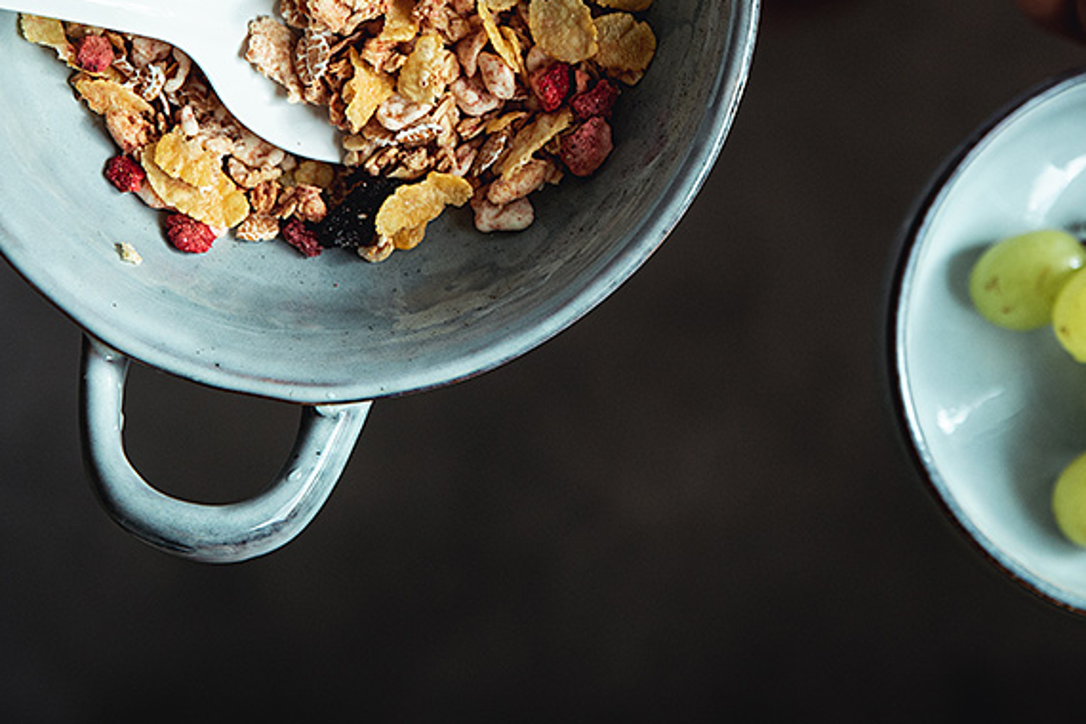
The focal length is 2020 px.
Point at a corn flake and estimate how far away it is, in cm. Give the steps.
Pixel: (420, 206)
Opposite edges: (378, 231), (465, 180)
Size in the image = sqrt((465 - 378)**2 + (231 - 180)**2) = 101 px
True size ~ 1.8 cm
Distance from the camera = focal length * true size / size in the image = 2020 * 1.8 / 101 = 36.0 cm
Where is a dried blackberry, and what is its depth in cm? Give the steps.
Pixel: (357, 214)
Opposite edges: (326, 244), (391, 178)
Size in the image = sqrt((391 - 326)**2 + (244 - 178)**2) = 93 px
True size ~ 1.6 cm
Distance from the camera = focal length * true size / size in the image = 2020 * 1.6 / 93 = 34.8 cm
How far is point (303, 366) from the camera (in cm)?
33.3
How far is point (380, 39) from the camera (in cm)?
34.4
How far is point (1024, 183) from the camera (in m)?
0.40
